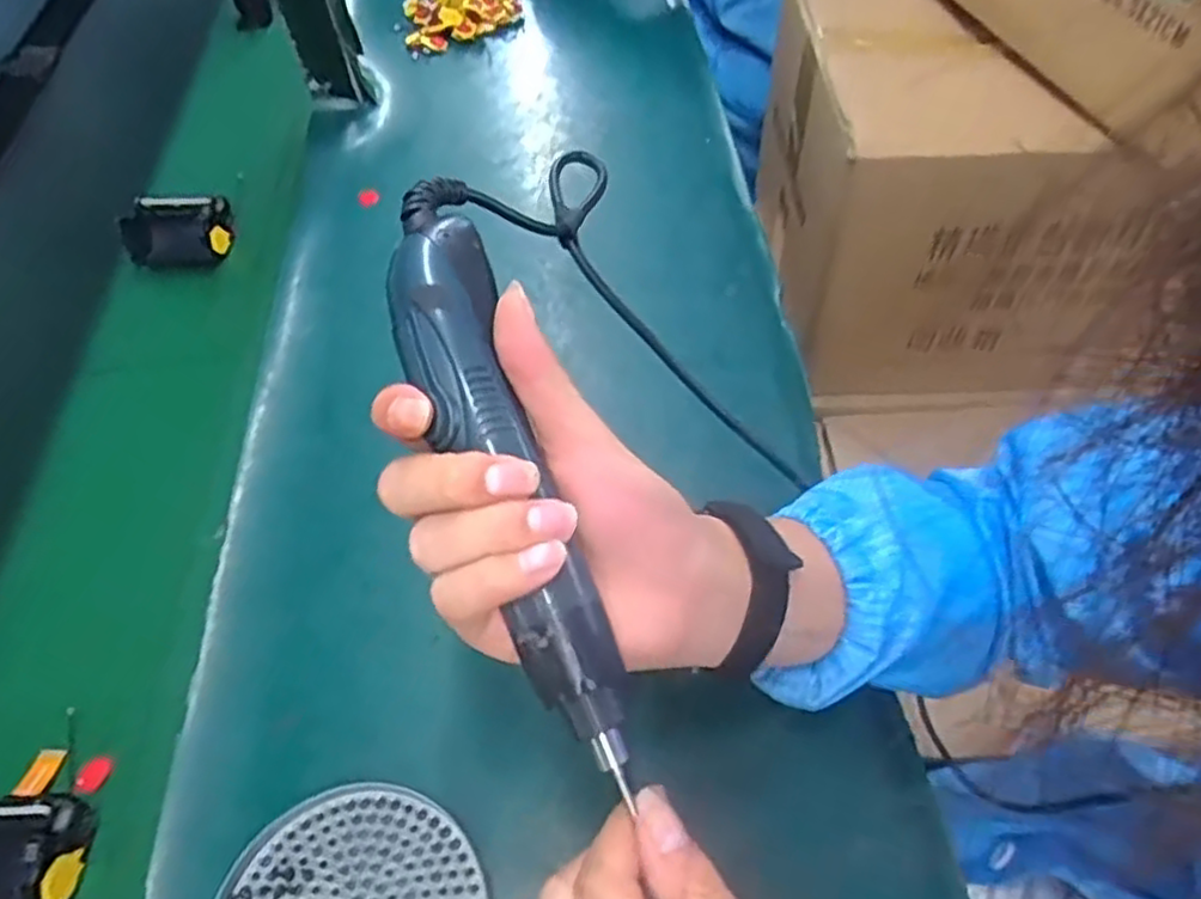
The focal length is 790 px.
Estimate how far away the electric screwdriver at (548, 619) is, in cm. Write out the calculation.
Opposite edges: (429, 212), (628, 807)
Actual span parallel to the image plane ≈ 22.5 cm
Span in the image = sqrt((628 - 429)^2 + (807 - 212)^2) = 627 px
Depth = focal length * actual span / span in the image = 790 * 22.5 / 627 = 28.3 cm
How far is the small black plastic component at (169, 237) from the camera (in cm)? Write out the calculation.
Opposite edges: (120, 232), (235, 232)
Actual span parallel to the image plane ≈ 8.8 cm
Span in the image = 235 - 120 = 115 px
Depth = focal length * actual span / span in the image = 790 * 8.8 / 115 = 60.5 cm
